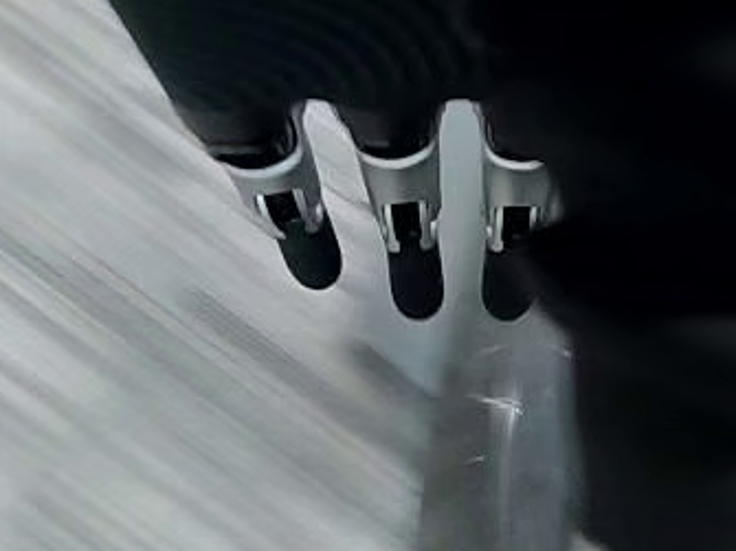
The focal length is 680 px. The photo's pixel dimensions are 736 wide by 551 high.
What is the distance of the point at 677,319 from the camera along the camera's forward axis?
110mm

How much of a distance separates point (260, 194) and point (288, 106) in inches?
5.10

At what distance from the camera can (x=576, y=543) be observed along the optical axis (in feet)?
0.51

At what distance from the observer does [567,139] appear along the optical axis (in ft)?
0.34

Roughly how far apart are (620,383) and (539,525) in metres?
0.14

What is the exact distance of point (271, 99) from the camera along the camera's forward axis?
9.4cm

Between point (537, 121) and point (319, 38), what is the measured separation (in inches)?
1.04

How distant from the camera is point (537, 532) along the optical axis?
0.24 meters

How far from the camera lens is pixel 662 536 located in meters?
0.13

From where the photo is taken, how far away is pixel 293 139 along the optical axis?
18.6 cm

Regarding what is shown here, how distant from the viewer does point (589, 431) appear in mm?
135

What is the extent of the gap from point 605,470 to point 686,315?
0.04 metres

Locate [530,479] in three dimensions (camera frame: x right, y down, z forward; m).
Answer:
(0.059, 0.075, 0.242)

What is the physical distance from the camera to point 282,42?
3.32 inches

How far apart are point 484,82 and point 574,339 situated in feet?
0.20

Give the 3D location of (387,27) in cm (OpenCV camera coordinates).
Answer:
(0.3, -2.5, 7.8)

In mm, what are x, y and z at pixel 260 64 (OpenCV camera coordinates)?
(-12, -23, 88)
